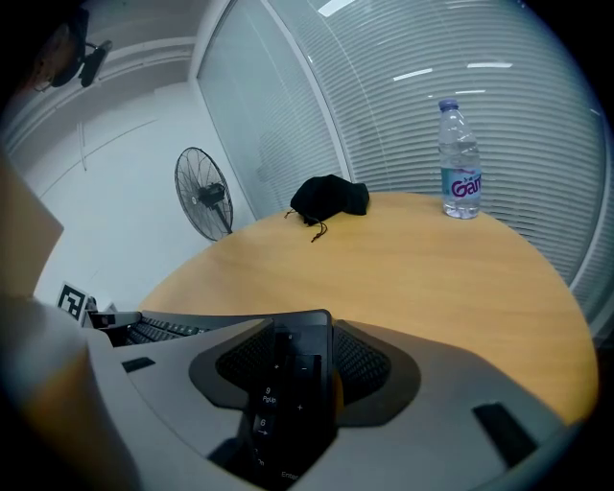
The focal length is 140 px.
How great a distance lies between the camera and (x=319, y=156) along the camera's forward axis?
2.053 ft

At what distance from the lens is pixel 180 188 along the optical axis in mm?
902

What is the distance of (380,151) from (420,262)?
0.502m

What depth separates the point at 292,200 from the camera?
1.590 ft

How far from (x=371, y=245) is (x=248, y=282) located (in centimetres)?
21.6

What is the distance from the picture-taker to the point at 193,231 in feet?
3.873

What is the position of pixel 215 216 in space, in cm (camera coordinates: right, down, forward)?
(-76.3, -26.8, 108.7)

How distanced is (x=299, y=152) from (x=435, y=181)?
0.629 meters

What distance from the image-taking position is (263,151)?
830 mm

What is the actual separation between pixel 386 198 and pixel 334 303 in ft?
1.263

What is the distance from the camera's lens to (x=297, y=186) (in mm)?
829

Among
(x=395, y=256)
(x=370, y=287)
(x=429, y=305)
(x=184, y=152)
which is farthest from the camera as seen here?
(x=184, y=152)

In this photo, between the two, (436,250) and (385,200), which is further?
(385,200)

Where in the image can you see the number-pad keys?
[284, 379]

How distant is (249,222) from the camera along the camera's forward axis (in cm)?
141.3

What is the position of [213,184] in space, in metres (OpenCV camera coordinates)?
(-0.731, -0.501, 0.974)

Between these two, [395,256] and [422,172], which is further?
[422,172]

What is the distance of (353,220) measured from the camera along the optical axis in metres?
0.331
